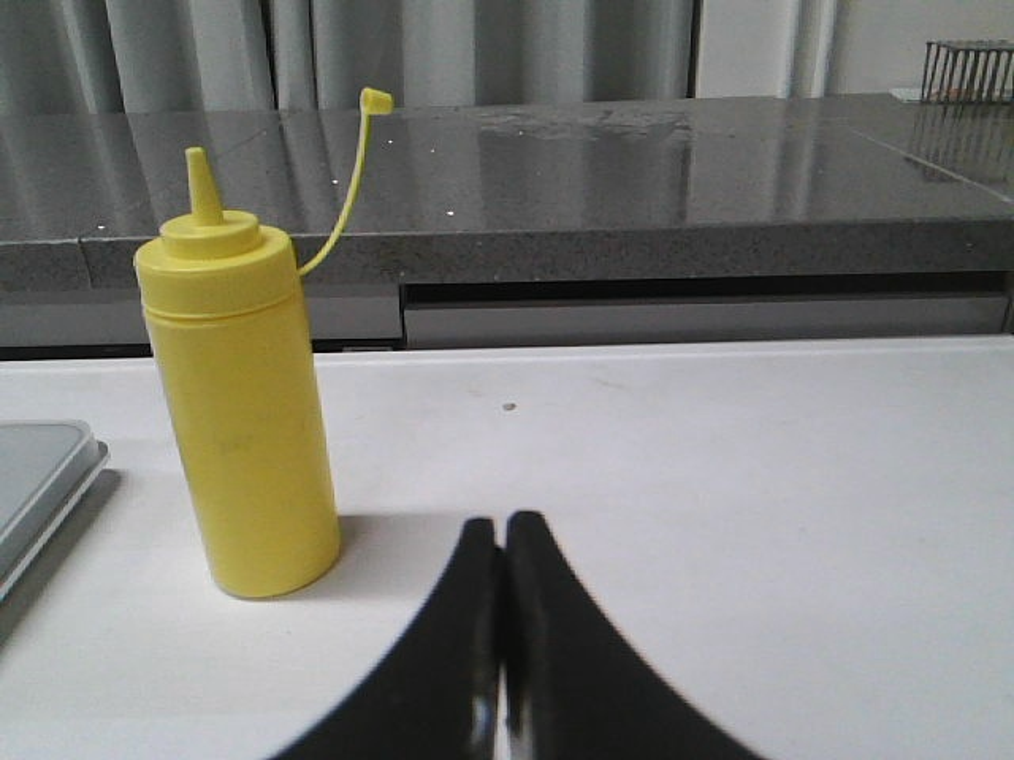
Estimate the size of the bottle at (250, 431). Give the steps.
Physical size: about 20.1 cm
Edges: (191, 149), (284, 593)
Size in the image = sqrt((284 - 191)^2 + (593 - 149)^2) = 454 px
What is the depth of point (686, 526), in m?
0.408
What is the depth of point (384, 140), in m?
0.861
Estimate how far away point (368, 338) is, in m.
0.616
